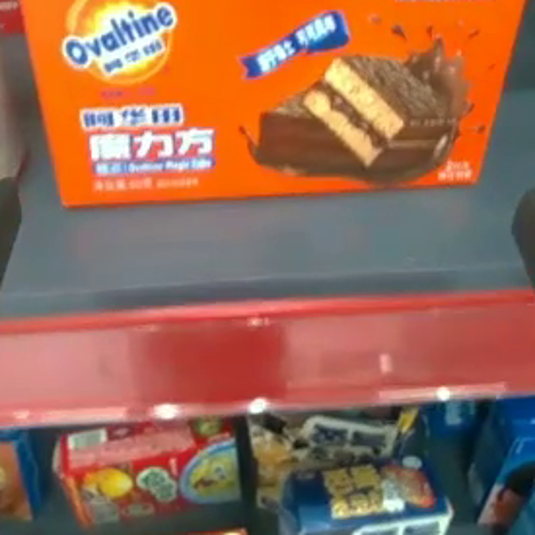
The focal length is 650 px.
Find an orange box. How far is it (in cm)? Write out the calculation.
Position in the image: (269, 51)
Edge pixels: (36, 66), (512, 42)
Size in the image = sqrt((512 - 36)**2 + (66 - 42)**2) = 477 px
Real size ~ 15.8 cm
Depth = focal length * real size / size in the image = 650 * 15.8 / 477 = 21.5 cm
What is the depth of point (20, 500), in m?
0.522
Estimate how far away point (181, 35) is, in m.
0.206
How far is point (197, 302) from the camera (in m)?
0.219
